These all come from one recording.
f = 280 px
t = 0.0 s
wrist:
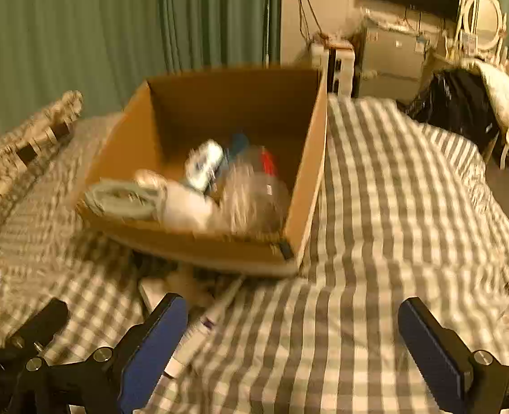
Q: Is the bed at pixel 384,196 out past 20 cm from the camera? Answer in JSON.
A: {"result": true}
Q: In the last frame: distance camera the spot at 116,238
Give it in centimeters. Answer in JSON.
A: {"result_cm": 26.0}
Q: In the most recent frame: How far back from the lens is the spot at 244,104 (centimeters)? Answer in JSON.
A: {"result_cm": 31.0}
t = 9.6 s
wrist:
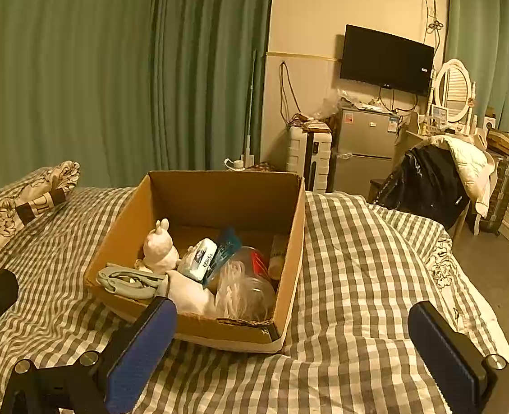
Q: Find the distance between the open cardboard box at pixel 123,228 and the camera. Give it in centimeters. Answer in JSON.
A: {"result_cm": 32.3}
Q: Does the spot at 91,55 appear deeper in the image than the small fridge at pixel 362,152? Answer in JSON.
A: {"result": false}
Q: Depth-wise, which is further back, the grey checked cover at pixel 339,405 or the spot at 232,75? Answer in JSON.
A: {"result": "spot at 232,75"}
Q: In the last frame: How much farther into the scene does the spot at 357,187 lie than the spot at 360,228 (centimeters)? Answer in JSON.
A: {"result_cm": 144.4}
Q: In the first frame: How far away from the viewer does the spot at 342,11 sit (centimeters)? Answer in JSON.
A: {"result_cm": 150.6}
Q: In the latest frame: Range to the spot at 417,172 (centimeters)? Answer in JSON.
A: {"result_cm": 101.6}
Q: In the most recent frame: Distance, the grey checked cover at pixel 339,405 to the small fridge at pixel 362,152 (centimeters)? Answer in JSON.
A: {"result_cm": 172.6}
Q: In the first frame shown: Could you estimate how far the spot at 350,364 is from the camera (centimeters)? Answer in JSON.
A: {"result_cm": 15.2}
